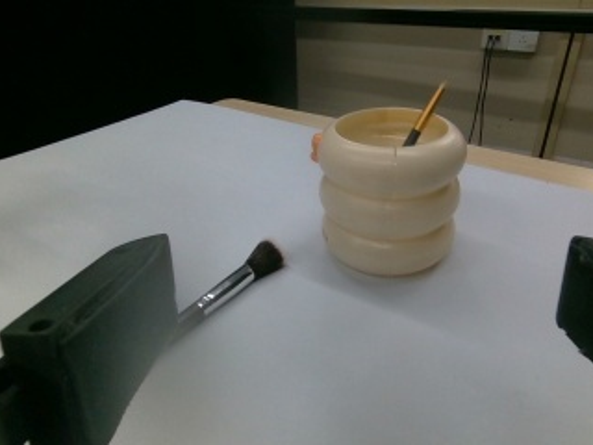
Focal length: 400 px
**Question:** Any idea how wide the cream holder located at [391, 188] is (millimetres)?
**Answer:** 95 mm

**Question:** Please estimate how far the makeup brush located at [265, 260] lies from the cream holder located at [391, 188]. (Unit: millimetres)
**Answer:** 111 mm

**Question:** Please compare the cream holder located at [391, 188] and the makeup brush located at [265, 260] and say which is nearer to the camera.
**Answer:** the cream holder

